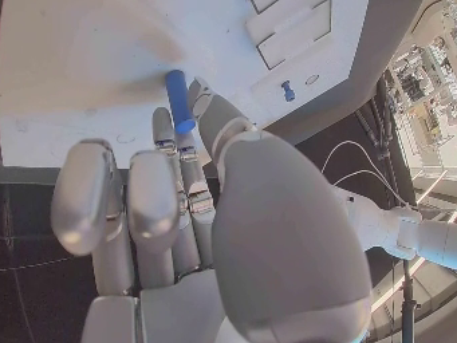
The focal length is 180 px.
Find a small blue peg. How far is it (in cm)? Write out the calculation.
Pixel: (178, 101)
Opposite edges: (172, 70), (186, 134)
Span in pixels = sqrt((186 - 172)^2 + (134 - 70)^2) = 66 px
Actual span: about 4.6 cm
Depth = focal length * actual span / span in pixels = 180 * 4.6 / 66 = 12.5 cm
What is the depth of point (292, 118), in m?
0.391
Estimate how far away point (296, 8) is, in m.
0.111
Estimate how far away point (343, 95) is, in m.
0.389
